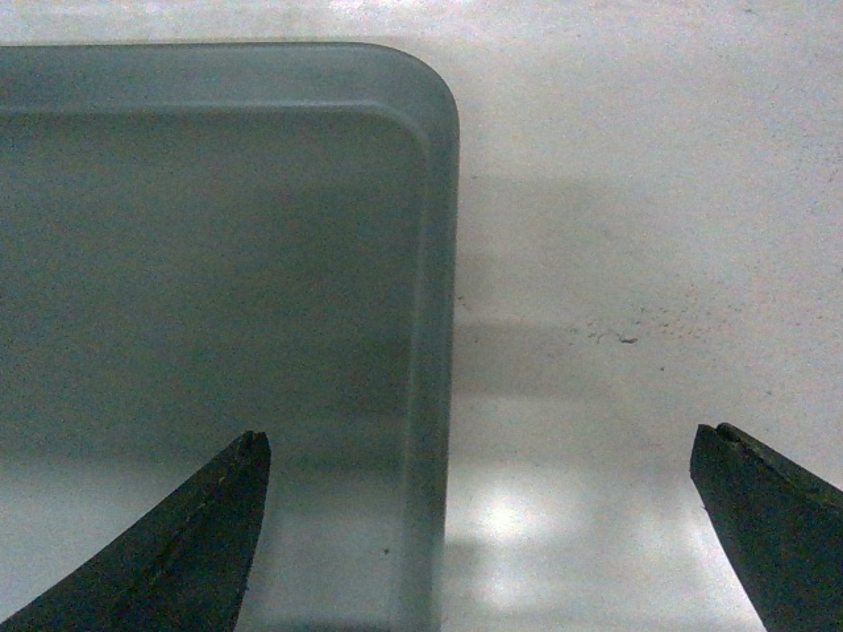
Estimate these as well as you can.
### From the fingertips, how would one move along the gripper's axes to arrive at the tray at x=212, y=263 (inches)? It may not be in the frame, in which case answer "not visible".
2.8 in left; 0.5 in up; 2.3 in forward.

